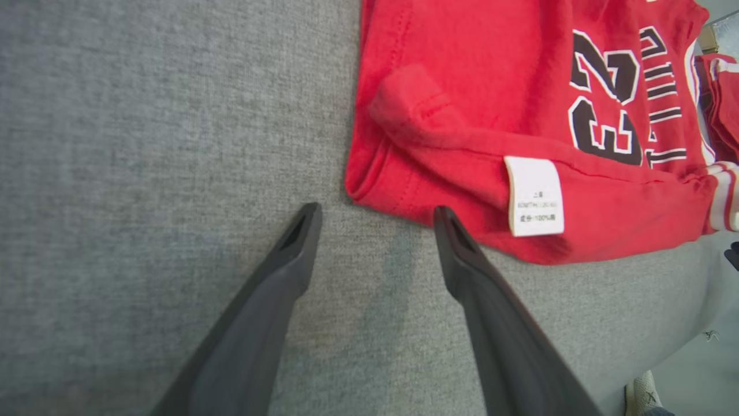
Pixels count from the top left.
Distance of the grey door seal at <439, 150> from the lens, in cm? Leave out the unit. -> Grey door seal not found.
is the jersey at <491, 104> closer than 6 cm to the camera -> No.
